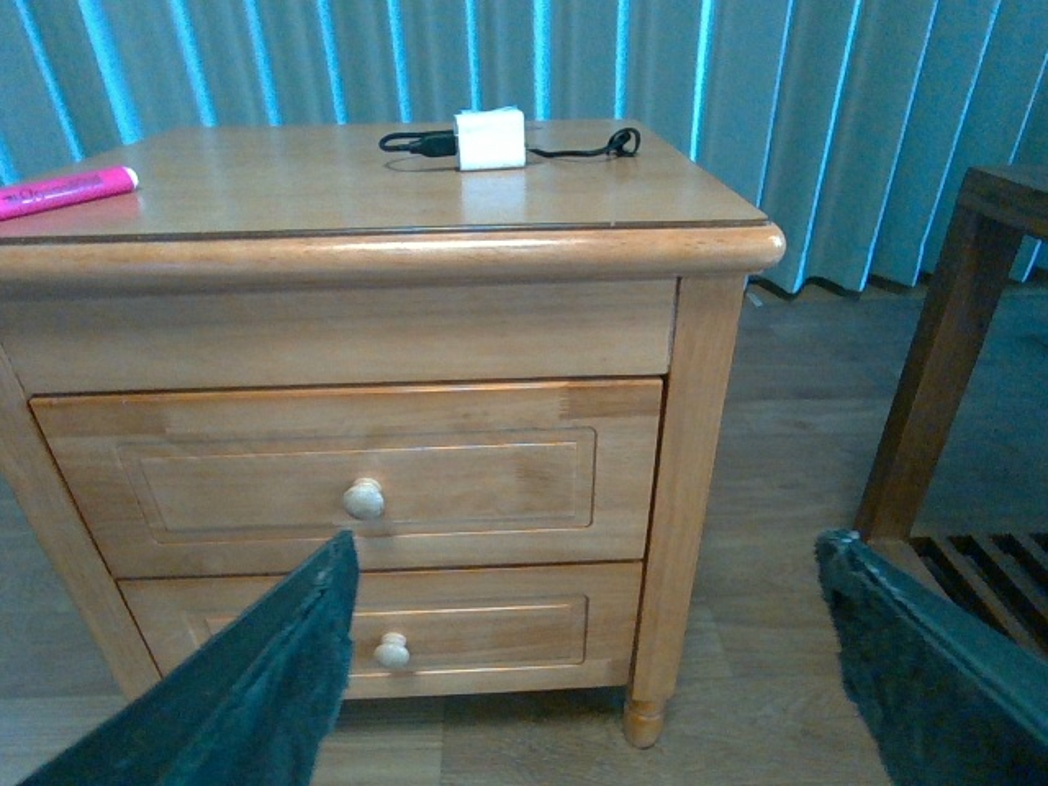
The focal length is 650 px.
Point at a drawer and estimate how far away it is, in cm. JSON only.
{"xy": [190, 483], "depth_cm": 41.0}
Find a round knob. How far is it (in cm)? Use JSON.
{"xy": [365, 503], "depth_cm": 39.8}
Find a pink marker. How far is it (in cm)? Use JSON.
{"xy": [45, 195], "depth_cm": 37.3}
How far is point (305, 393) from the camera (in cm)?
37.9
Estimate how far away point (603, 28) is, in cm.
124.7
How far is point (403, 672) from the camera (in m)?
0.52
